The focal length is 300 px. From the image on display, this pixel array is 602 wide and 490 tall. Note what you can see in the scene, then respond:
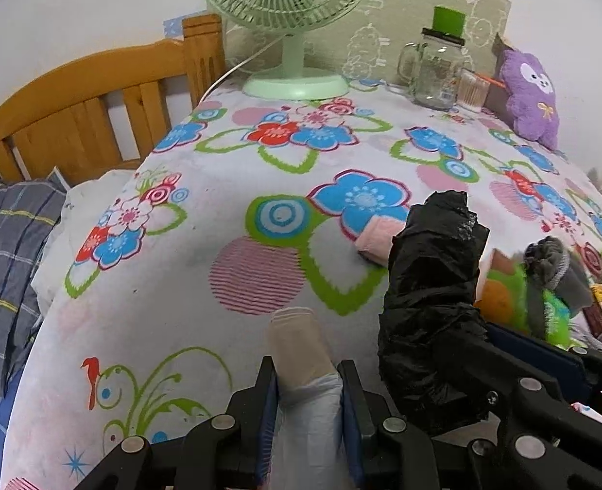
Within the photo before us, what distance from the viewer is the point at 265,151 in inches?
10.99

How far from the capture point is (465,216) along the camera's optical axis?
12.2 cm

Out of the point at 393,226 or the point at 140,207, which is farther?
the point at 140,207

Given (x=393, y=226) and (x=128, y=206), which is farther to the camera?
(x=128, y=206)

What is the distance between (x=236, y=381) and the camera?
127 mm

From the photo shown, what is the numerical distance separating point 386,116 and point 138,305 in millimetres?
370

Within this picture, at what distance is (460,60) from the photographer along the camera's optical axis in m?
0.472

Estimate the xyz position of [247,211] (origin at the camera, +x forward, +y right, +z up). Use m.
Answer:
(0.214, -0.038, 0.025)

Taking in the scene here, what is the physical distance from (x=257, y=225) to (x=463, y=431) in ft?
0.577

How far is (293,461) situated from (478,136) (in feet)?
1.512

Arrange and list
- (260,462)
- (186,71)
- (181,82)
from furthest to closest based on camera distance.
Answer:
(181,82) > (186,71) > (260,462)

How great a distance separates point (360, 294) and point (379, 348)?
0.161 feet

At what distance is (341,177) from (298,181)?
38 millimetres

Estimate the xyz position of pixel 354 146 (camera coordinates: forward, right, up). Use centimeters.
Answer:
(29.4, 5.4, 10.3)

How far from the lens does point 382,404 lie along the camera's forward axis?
0.082m

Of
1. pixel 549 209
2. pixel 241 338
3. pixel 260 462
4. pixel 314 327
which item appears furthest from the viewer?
pixel 549 209

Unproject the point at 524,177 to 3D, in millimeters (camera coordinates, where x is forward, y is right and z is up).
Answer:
(297, 281, 98)

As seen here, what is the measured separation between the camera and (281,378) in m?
0.101

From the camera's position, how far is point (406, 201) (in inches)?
9.02

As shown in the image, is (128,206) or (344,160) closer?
(128,206)

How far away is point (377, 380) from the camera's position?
0.423ft

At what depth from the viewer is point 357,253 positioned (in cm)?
18.7

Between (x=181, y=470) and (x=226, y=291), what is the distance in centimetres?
11.7
